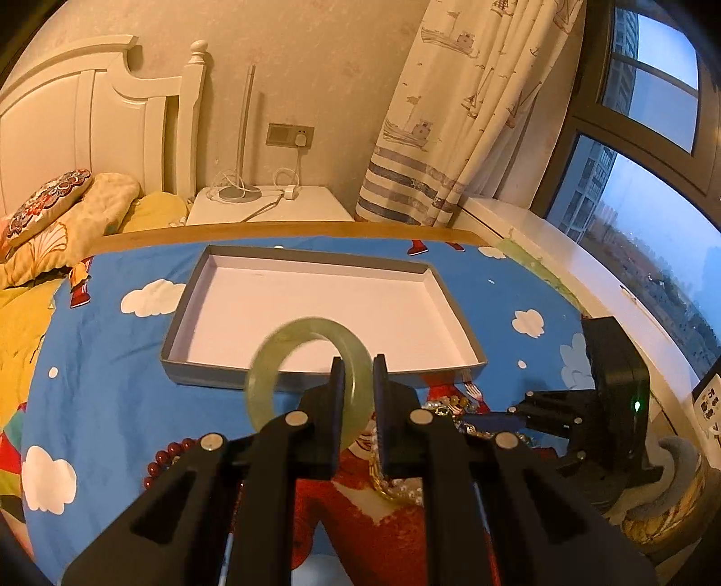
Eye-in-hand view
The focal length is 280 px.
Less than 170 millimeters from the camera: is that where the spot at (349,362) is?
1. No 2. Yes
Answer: 2.
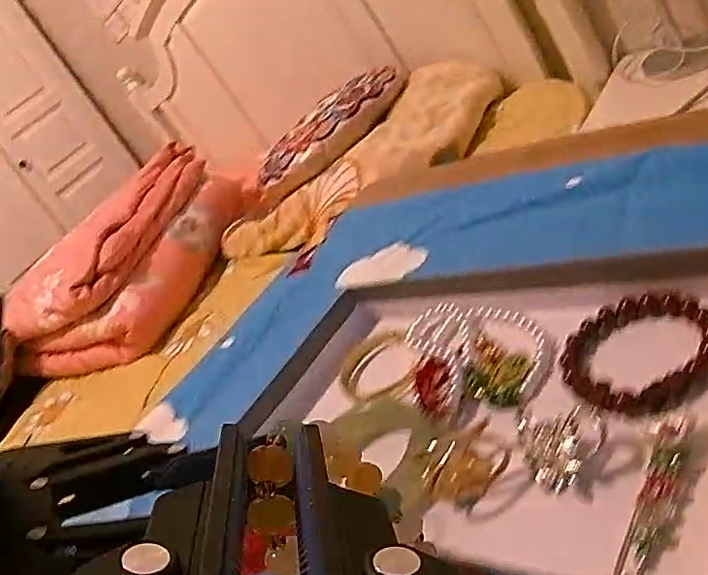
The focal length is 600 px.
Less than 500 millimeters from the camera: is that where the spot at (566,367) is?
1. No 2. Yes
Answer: 2.
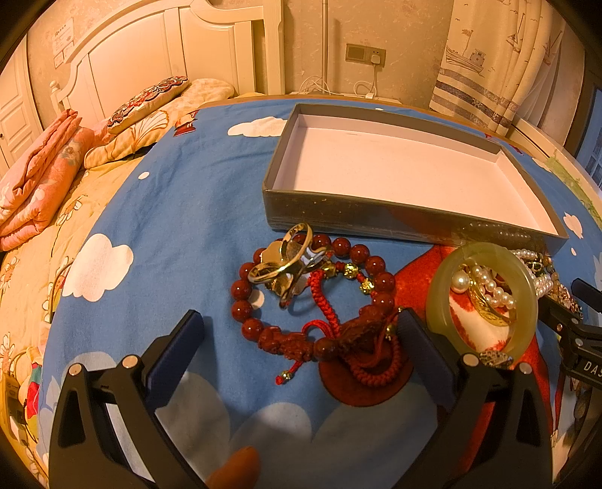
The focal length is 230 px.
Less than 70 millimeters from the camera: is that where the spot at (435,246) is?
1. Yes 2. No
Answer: 2.
